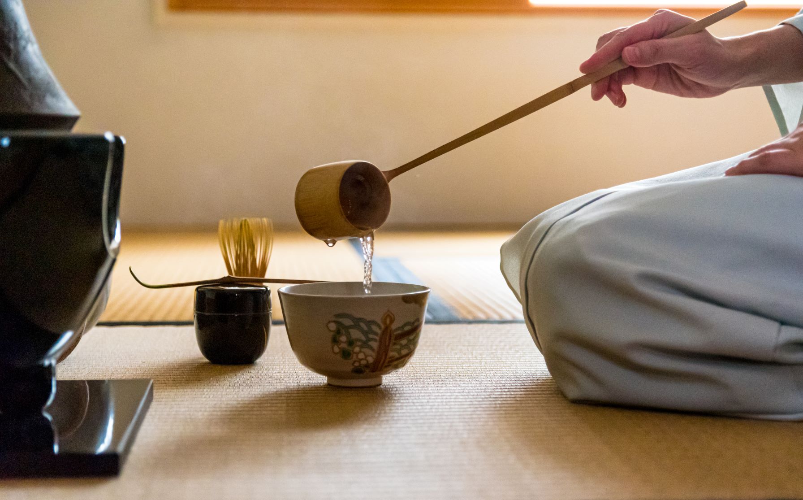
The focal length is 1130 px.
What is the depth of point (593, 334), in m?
0.87
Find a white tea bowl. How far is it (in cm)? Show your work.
Pixel: (354, 328)
Edges: (287, 328), (420, 328)
Apparent size = 420 - 287 = 133 px
Physical size ≈ 10.6 cm
Distance = focal length · physical size / apparent size = 1130 · 10.6 / 133 = 90.1 cm
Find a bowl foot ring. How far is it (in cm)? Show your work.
Pixel: (355, 382)
Edges: (326, 382), (382, 382)
Apparent size = 382 - 326 = 56 px
Physical size ≈ 4.6 cm
Distance = focal length · physical size / apparent size = 1130 · 4.6 / 56 = 92.8 cm
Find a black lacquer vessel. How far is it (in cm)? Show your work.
Pixel: (232, 322)
Edges: (231, 364), (234, 284)
Apparent size = √((234 - 231)² + (364 - 284)²) = 80 px
Physical size ≈ 7.1 cm
Distance = focal length · physical size / apparent size = 1130 · 7.1 / 80 = 100.3 cm
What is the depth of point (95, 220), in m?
0.76
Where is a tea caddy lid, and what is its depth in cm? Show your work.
Pixel: (233, 299)
Edges: (195, 299), (270, 299)
Apparent size = 270 - 195 = 75 px
Physical size ≈ 6.6 cm
Distance = focal length · physical size / apparent size = 1130 · 6.6 / 75 = 99.4 cm
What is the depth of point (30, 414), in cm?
79.2
